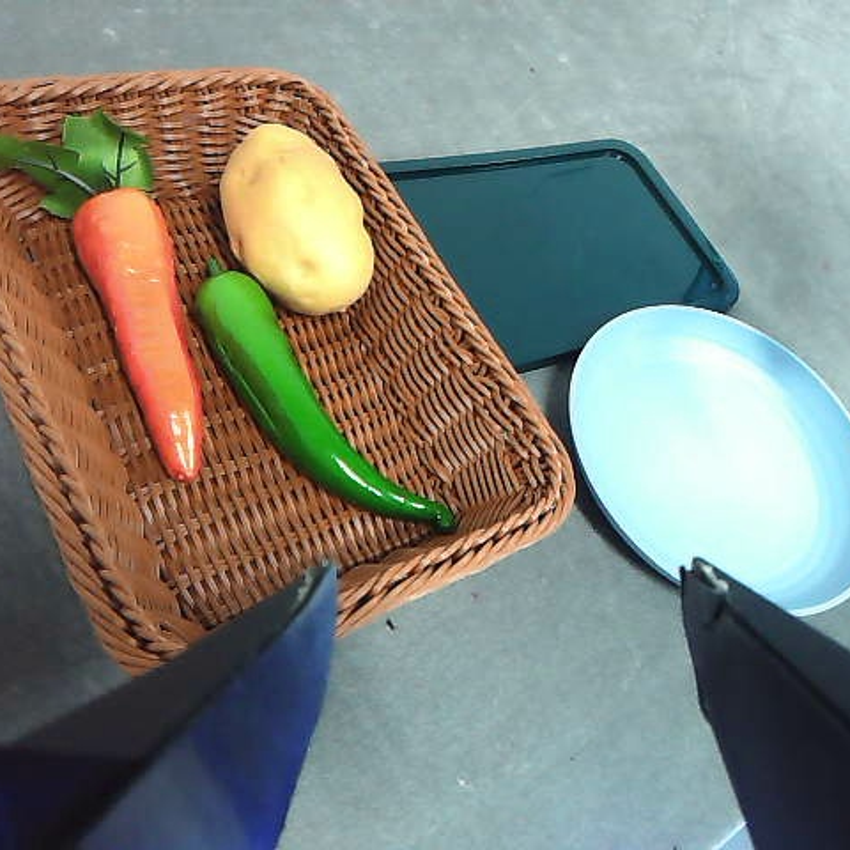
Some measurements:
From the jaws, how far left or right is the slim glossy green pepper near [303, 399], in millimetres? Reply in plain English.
Seen from the wrist camera, the slim glossy green pepper near [303, 399] is offset from the fingertips by 92 mm left.
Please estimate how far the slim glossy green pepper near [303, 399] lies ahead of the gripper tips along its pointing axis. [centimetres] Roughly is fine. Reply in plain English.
The forward offset of the slim glossy green pepper near [303, 399] from the gripper's fingertips along the tool axis is 22 cm.
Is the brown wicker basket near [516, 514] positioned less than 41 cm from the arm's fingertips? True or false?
true
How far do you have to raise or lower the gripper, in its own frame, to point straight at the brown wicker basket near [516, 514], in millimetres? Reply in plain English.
The gripper's vertical error to the brown wicker basket near [516, 514], expressed in its own frame, is 84 mm down.
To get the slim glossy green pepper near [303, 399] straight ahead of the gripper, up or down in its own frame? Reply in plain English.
In the gripper's own frame, pointing straight at the slim glossy green pepper near [303, 399] requires the gripper to move down.
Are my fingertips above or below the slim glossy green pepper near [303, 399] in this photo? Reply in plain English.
In the photo, the fingertips are below the slim glossy green pepper near [303, 399].
